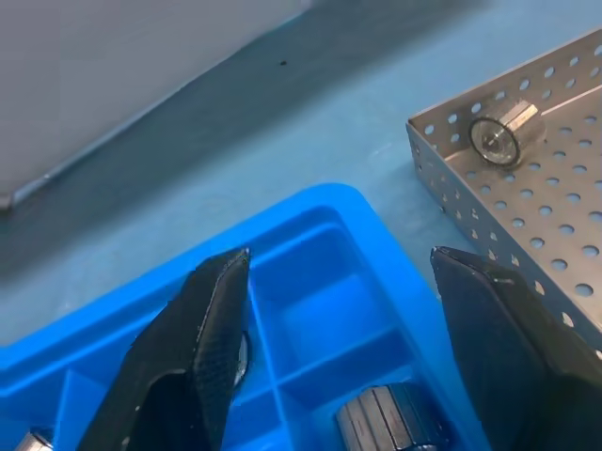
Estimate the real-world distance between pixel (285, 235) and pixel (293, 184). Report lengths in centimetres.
12.0 cm
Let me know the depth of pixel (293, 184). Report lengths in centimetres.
28.3 cm
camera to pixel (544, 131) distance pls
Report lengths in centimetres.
20.5 cm
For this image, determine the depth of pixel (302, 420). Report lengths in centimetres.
14.3 cm
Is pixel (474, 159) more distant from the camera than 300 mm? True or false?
false
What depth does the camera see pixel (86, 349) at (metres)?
0.183 m
